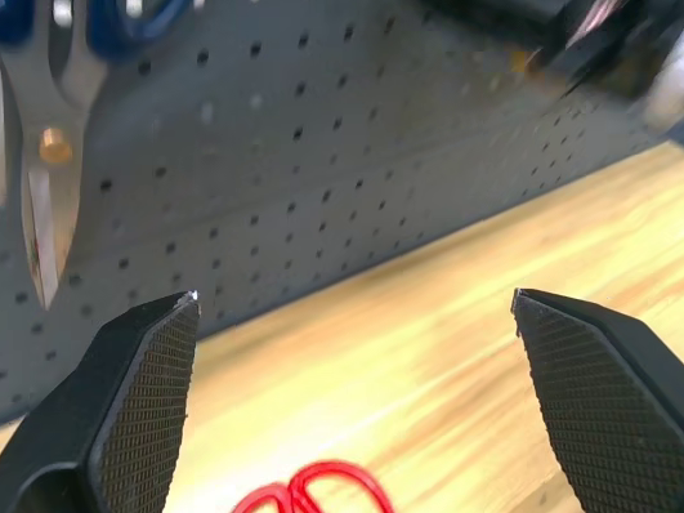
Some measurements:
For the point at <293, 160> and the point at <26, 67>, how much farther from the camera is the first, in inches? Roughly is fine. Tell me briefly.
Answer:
Approximately 5 inches.
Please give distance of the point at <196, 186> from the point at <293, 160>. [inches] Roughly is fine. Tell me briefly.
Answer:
That's roughly 2 inches.
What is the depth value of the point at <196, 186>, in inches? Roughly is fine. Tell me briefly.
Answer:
Close to 10 inches.
